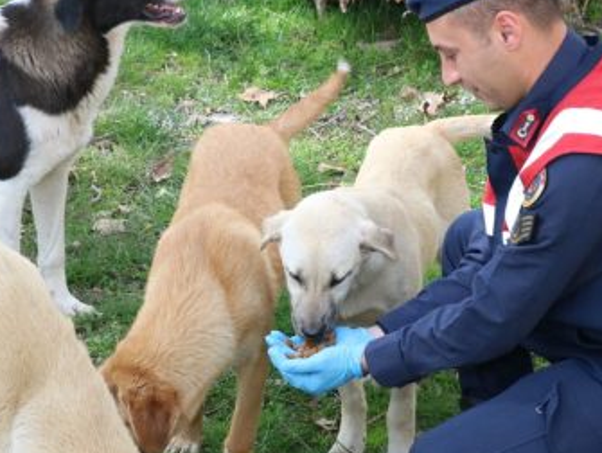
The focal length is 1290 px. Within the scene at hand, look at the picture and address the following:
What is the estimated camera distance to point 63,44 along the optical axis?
6135mm

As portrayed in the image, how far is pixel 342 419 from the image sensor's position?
16.3ft

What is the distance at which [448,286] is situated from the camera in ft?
14.7

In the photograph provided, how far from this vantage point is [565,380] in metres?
3.99

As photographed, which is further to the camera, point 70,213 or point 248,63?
point 248,63

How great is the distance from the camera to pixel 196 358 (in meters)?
4.38

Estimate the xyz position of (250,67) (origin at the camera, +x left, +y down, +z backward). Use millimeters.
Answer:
(330, -1046, -8574)

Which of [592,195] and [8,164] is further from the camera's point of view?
[8,164]

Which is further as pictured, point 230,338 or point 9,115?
point 9,115

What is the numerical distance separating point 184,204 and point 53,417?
199 cm

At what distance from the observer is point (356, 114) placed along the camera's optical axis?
790 centimetres

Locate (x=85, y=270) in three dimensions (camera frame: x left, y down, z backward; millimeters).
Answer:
(1070, 220, -6460)

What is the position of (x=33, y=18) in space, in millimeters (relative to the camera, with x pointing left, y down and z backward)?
(1265, -980, -6204)

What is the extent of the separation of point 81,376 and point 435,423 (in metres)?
1.91

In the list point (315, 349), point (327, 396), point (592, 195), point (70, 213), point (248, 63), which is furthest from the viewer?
point (248, 63)

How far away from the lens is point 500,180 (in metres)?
4.20

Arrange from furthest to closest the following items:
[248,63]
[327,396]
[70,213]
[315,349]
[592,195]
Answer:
[248,63] > [70,213] > [327,396] > [315,349] > [592,195]

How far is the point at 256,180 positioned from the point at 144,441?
167 cm

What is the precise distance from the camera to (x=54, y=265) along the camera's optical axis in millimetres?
6195

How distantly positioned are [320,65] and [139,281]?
2701mm

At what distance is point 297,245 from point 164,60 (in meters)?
4.43

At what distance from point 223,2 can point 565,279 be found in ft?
19.9

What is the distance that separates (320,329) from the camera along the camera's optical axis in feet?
14.8
